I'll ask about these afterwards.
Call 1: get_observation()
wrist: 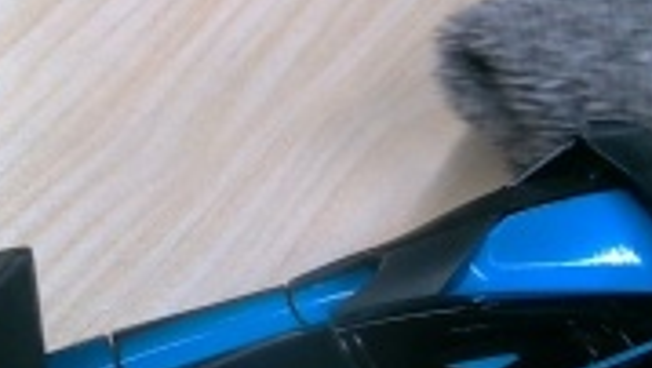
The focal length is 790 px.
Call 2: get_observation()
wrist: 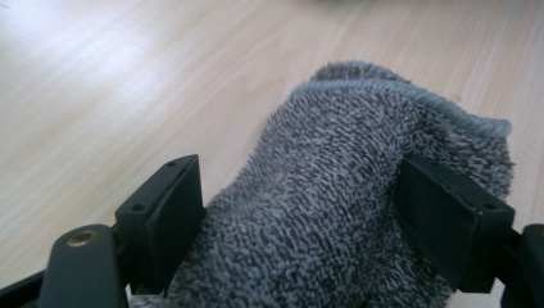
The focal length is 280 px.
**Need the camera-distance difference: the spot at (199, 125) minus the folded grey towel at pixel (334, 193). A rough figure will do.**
3 inches

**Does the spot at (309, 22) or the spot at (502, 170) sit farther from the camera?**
the spot at (309, 22)

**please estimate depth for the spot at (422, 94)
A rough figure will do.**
3 inches

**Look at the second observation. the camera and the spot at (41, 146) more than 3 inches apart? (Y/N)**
Y

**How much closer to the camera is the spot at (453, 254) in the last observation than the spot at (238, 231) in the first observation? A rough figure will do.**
3 inches

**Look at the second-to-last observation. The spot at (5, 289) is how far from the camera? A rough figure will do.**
3 inches

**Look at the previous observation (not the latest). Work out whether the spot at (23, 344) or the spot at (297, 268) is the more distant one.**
the spot at (297, 268)

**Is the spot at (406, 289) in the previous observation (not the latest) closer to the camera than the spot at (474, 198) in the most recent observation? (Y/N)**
N

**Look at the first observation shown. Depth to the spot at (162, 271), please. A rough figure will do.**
5 inches

